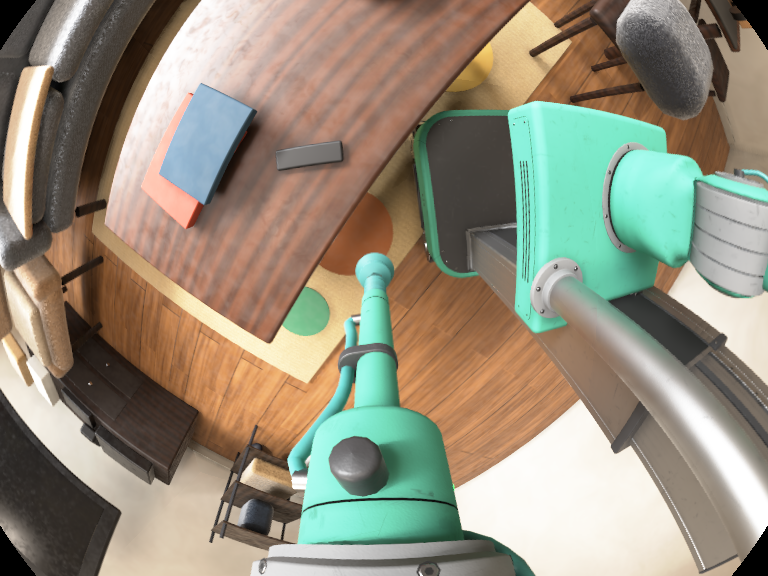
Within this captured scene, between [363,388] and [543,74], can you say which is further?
[543,74]

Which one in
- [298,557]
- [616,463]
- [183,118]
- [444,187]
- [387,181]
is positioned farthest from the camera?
[616,463]

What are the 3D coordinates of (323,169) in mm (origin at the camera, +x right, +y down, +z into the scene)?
(-122, -239, 505)

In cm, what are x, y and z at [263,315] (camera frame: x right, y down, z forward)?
(-30.4, 6.9, 63.9)

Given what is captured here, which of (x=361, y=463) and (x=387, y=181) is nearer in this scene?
(x=361, y=463)

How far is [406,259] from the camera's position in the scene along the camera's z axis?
44.27 inches

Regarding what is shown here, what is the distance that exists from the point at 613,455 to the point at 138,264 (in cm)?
315.3

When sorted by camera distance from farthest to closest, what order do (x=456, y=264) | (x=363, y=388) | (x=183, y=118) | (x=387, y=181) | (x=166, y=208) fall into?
(x=387, y=181) > (x=456, y=264) > (x=166, y=208) > (x=183, y=118) > (x=363, y=388)

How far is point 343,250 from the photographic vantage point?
1.076 m

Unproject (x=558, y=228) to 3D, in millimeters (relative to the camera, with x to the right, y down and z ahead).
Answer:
(220, -75, 289)

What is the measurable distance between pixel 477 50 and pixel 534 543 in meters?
2.632

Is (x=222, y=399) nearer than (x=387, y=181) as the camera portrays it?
No

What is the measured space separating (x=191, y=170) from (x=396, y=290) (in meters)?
0.916

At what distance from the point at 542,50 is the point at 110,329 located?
2938 millimetres

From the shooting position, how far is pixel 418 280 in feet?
3.826

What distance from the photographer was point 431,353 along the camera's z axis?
133.6cm

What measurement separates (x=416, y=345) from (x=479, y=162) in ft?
2.923

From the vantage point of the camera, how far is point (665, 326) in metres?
0.249

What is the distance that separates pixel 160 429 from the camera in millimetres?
1191

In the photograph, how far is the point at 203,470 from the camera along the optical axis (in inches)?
62.28

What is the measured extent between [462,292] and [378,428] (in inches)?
46.78

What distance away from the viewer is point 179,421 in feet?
4.406

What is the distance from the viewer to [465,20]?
36.4 cm
